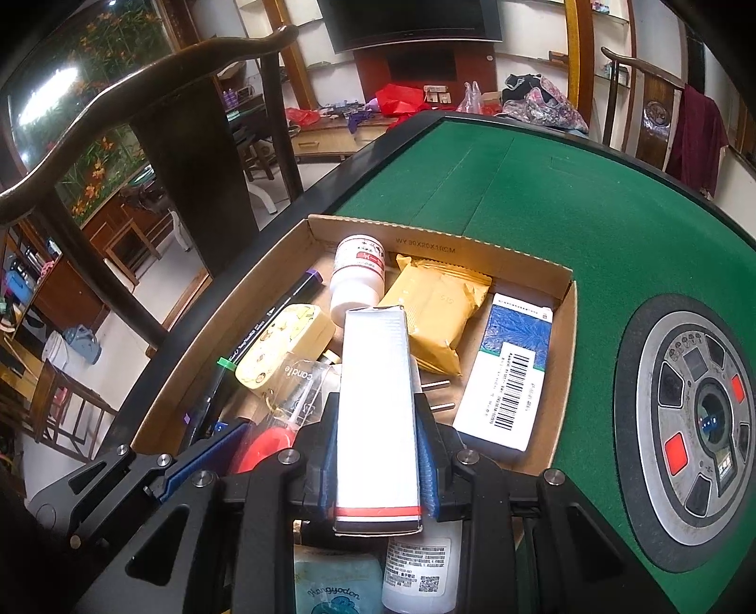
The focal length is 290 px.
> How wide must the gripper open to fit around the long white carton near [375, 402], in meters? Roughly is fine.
It's about 0.03 meters across.
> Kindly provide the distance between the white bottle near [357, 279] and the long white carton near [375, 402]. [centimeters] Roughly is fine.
Close to 9 centimeters.
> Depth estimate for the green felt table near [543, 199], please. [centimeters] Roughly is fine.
It's about 24 centimeters away.
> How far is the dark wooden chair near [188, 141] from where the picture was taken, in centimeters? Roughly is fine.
Its depth is about 23 centimeters.
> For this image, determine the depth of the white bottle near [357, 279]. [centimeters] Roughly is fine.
17 centimeters or so.
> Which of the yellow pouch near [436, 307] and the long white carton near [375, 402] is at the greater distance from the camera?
That's the yellow pouch.
